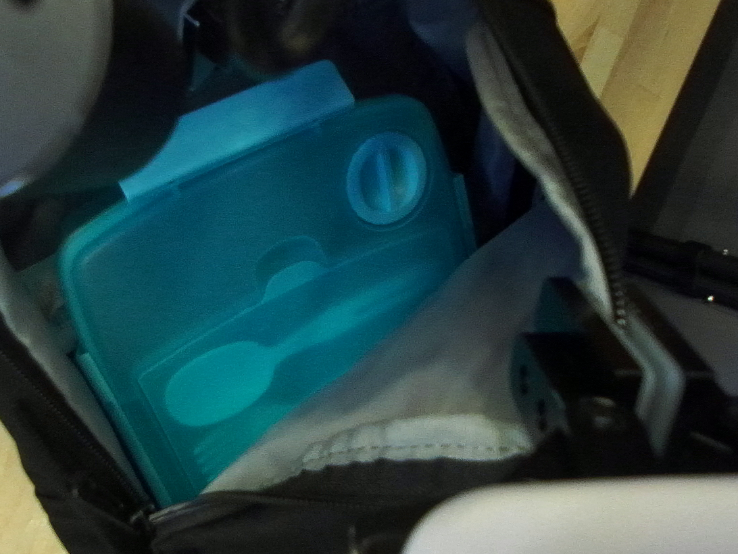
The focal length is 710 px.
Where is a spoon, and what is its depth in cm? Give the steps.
Position in the image: (219, 383)
Edge pixels: (167, 409), (409, 288)
Size in pixels = √((409 − 167)² + (409 − 288)²) = 271 px
Real size ≈ 12.9 cm
Distance from the camera = focal length × real size / size in pixels = 710 × 12.9 / 271 = 33.8 cm
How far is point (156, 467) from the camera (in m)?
0.325
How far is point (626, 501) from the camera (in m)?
0.078
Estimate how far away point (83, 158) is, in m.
0.096
